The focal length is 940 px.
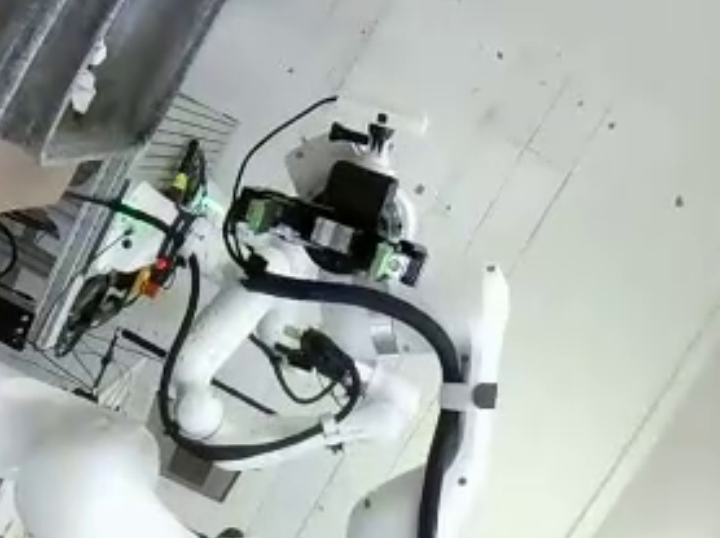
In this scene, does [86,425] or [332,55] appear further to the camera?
[332,55]

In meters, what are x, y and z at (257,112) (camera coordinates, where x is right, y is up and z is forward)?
(-0.396, 0.621, 3.653)

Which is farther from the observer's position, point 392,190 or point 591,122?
point 591,122

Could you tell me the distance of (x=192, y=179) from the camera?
7.937 ft

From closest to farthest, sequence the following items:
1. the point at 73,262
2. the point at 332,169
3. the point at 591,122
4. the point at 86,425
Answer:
the point at 332,169 < the point at 86,425 < the point at 73,262 < the point at 591,122

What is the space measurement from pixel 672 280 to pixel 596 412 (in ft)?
2.028

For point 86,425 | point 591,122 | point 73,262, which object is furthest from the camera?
point 591,122

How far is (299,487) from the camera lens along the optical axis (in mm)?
3682

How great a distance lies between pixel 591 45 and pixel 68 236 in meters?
2.334

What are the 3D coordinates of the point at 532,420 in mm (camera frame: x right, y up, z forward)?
(701, -604, 3731)

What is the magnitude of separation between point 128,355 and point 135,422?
1.738 metres

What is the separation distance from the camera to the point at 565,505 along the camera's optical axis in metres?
3.783

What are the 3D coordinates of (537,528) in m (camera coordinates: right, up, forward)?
(0.756, -1.085, 3.809)

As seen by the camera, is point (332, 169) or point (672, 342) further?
point (672, 342)

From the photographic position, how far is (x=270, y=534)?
3724 millimetres

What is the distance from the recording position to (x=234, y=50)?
3617 mm

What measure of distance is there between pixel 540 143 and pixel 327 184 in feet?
9.679

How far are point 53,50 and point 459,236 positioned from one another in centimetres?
306.7

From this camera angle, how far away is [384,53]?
3582 millimetres

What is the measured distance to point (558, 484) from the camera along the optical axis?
3.766m

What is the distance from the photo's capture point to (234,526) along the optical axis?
3431 mm

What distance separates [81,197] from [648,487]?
100.21 inches

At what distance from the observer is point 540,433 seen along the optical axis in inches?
147.07
